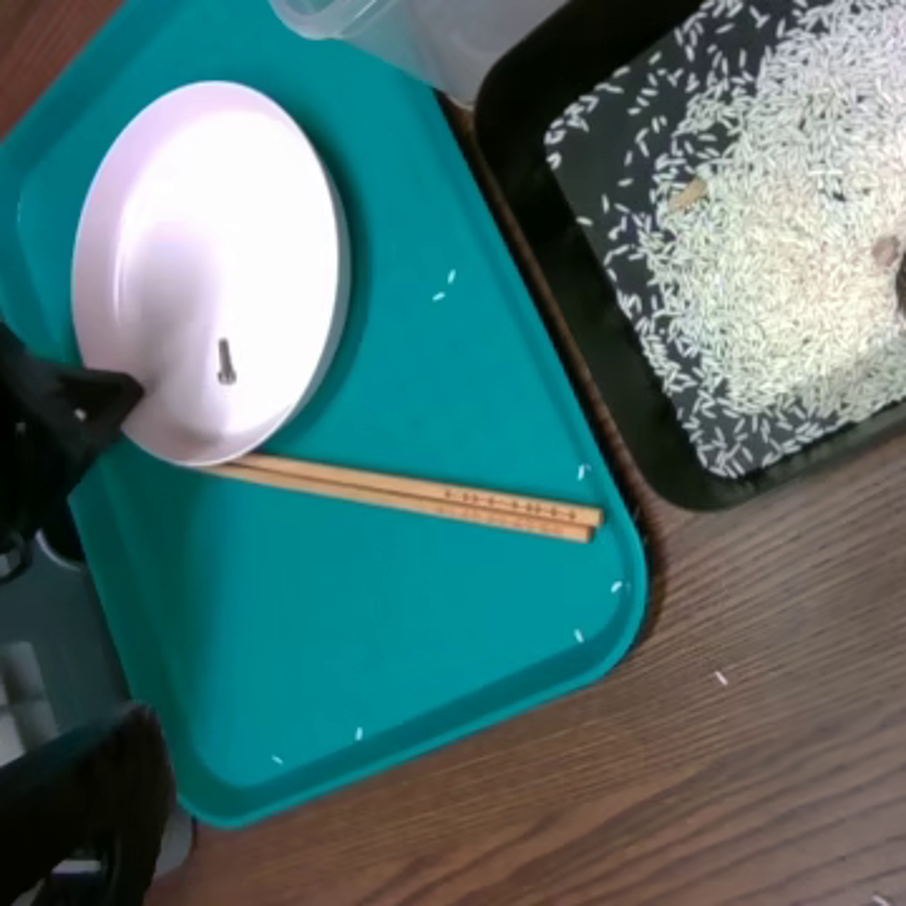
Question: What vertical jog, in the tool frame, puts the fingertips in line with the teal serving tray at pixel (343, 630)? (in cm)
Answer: down: 17.0

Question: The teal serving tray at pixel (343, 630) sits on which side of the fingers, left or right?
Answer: left

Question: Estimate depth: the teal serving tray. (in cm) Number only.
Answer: 39.1

